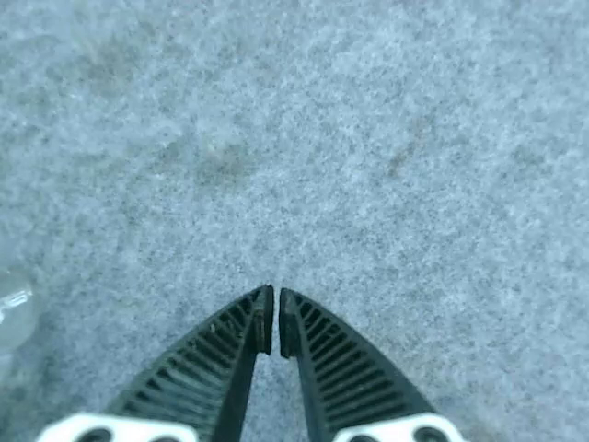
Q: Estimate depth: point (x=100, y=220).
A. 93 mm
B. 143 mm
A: B
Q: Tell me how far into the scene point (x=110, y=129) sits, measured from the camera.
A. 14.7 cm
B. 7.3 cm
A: A
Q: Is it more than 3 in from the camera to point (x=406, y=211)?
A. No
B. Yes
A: B
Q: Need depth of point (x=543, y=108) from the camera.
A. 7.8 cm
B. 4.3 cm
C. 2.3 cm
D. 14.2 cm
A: D
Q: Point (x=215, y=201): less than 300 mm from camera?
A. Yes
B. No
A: A
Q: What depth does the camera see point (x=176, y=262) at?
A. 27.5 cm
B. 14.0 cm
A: B
